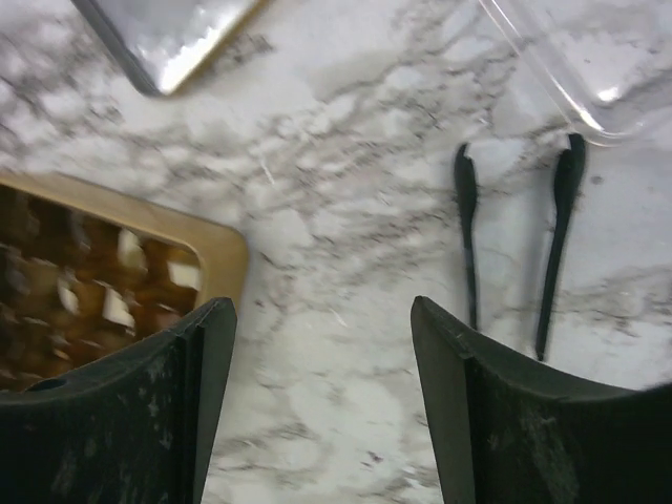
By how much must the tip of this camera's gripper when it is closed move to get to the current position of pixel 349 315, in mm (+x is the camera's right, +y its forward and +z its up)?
(12, 130, -21)

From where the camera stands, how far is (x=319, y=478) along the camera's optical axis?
307 millimetres

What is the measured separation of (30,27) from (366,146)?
0.259m

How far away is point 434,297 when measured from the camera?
0.264 metres

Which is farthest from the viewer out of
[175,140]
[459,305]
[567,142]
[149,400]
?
[175,140]

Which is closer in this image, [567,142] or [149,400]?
[149,400]

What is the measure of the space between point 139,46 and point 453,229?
0.797ft

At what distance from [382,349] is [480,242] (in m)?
0.095

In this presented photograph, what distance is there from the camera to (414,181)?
0.254 meters

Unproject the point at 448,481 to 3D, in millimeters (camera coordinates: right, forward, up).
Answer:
(25, 92, -51)

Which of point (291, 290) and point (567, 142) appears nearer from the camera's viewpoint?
point (567, 142)

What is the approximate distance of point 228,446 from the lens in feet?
1.047

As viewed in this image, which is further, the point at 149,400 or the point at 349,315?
the point at 349,315

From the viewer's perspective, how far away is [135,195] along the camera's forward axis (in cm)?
29.7

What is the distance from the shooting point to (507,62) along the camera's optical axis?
0.760 ft

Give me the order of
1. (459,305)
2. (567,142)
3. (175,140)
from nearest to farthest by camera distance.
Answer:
(567,142) → (459,305) → (175,140)

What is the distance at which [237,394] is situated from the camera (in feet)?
1.012

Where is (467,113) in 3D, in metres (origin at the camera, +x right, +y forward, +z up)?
(0.076, 0.241, 0.083)

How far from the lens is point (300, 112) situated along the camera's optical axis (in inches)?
10.31

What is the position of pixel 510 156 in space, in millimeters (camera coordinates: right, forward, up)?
(101, 240, 57)

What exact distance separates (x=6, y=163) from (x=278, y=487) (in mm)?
329

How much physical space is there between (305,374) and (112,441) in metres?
0.236

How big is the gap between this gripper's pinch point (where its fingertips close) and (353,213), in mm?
127

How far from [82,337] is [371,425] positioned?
0.205 m

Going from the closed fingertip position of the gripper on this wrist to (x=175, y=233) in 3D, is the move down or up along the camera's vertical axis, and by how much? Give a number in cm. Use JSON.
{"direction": "up", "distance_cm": 3.2}

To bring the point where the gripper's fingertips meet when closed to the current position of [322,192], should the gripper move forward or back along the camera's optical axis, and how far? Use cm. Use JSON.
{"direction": "forward", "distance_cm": 11.9}

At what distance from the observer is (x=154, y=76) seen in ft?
0.912
